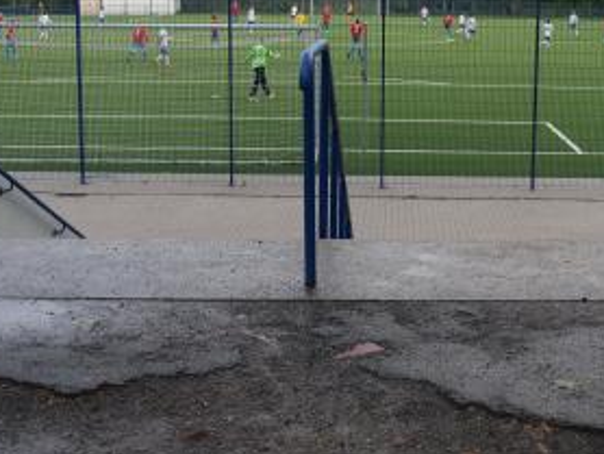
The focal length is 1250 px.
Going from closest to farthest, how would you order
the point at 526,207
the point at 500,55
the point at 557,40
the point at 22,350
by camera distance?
1. the point at 22,350
2. the point at 526,207
3. the point at 557,40
4. the point at 500,55

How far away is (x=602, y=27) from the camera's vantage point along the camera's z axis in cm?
1898

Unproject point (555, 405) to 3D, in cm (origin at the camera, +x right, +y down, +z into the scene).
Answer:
(86, 61, 421)

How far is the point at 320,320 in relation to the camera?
204 inches

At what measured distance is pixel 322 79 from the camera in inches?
294

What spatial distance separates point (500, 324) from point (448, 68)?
28.2m

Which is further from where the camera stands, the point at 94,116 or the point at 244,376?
the point at 94,116

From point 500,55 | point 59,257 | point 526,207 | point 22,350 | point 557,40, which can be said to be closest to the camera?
point 22,350

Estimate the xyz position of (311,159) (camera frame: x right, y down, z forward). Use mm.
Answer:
(47, -313, 5830)

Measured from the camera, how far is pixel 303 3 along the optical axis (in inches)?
654

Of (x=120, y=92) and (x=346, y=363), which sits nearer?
(x=346, y=363)

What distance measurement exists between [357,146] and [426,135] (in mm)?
1419

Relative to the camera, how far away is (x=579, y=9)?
1777cm

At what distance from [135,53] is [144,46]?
0.90 m

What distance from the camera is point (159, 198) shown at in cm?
1428

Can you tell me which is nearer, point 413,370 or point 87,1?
point 413,370

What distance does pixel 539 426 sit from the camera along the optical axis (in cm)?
404

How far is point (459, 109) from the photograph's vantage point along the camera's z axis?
980 inches

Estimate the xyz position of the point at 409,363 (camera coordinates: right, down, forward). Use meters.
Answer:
(0.40, 0.51, 4.64)

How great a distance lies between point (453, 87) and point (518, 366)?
81.2ft

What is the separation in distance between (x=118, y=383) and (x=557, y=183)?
11540mm

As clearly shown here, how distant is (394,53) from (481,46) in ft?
23.6

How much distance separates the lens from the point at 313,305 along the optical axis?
17.8ft
